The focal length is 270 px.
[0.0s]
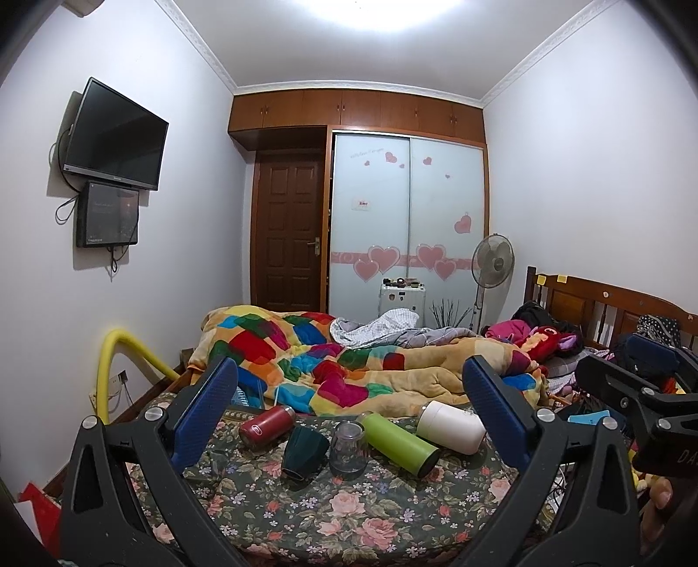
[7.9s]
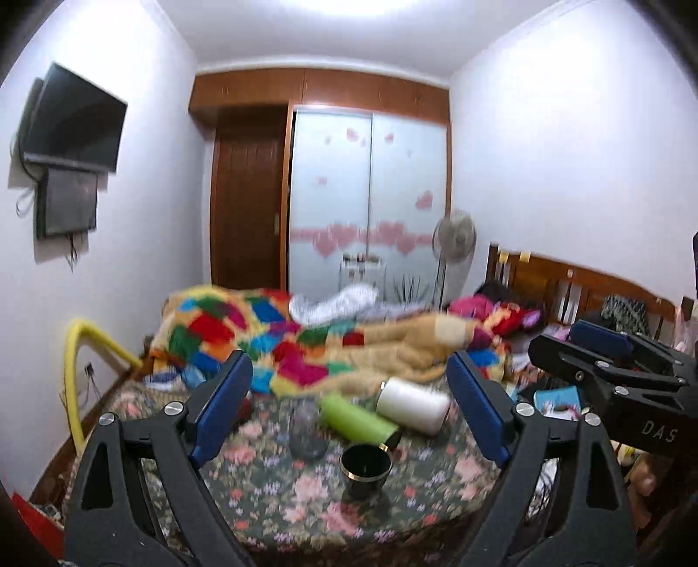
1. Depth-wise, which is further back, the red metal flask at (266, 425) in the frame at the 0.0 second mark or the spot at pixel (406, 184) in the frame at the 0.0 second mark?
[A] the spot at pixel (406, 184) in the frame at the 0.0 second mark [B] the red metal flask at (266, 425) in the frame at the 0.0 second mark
[A]
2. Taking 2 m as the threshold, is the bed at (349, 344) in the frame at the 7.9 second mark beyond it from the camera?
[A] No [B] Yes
[A]
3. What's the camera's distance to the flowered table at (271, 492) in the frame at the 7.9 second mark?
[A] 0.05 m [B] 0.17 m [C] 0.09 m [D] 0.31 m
[D]
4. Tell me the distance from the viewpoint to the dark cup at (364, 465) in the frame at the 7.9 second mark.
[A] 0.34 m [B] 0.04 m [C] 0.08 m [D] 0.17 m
[A]
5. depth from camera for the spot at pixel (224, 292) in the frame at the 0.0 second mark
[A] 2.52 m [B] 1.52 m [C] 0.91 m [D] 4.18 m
[A]
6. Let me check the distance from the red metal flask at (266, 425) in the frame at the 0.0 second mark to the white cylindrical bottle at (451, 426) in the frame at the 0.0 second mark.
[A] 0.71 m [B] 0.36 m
[B]
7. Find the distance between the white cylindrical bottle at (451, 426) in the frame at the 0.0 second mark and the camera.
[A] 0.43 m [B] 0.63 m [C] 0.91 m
[A]
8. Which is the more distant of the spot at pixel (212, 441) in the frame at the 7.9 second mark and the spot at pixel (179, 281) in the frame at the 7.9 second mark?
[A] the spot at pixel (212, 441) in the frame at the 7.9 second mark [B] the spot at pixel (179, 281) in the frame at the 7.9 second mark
[B]
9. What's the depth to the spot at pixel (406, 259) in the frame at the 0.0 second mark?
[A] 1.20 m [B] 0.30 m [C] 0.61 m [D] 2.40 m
[D]
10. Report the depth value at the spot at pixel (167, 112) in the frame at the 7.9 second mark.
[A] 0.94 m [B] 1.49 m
[B]
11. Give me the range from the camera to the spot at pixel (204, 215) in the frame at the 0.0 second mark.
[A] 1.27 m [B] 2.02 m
[B]
